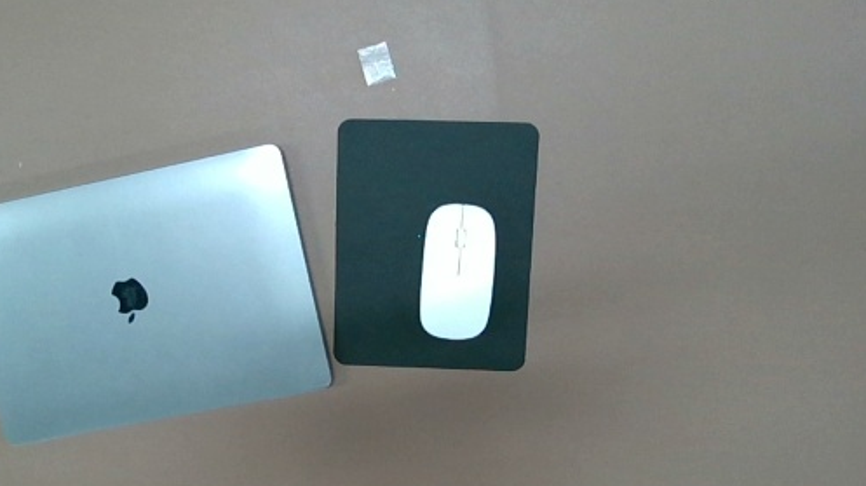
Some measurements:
Question: Work out how far the mouse is from the camera's viewpoint.
[A] 27 centimeters
[B] 39 centimeters
[C] 56 centimeters
Answer: [C]

Question: Is the width of the mouse above 10 centimeters?
[A] No
[B] Yes
Answer: [A]

Question: Need the mouse's length.
[A] 19 centimeters
[B] 11 centimeters
Answer: [B]

